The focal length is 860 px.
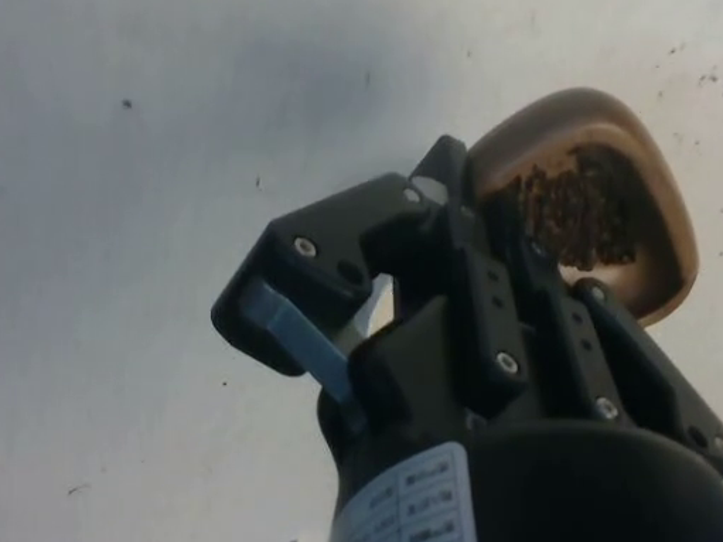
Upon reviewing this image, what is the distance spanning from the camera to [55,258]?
0.414 meters

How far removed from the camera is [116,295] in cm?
43.4

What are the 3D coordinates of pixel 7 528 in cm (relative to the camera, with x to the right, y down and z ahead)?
(-22.5, 16.4, 54.1)

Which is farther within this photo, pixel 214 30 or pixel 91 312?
pixel 91 312

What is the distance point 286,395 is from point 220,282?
0.095 meters

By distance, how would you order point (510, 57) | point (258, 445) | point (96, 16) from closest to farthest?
point (96, 16)
point (510, 57)
point (258, 445)

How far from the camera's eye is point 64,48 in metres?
0.350

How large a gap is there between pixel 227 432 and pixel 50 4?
268 mm

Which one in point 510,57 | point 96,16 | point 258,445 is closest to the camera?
point 96,16

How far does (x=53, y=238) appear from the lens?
407 millimetres

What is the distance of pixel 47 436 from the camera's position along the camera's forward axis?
49.2cm

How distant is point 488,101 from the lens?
394 millimetres

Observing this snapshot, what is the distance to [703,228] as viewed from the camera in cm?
46.4

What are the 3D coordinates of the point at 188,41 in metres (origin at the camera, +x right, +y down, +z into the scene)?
(-0.070, -0.093, 0.356)

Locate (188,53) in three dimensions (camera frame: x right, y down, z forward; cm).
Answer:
(-7.1, -8.9, 35.9)

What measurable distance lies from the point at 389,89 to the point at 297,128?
0.145ft

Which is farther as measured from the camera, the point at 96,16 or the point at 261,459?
the point at 261,459

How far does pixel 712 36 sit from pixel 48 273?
0.326 m

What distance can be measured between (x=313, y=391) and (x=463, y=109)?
0.631 ft

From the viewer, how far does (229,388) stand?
48.9 cm

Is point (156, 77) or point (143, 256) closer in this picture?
point (156, 77)

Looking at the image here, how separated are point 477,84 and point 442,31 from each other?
0.102ft

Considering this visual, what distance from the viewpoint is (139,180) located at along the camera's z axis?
1.290 ft
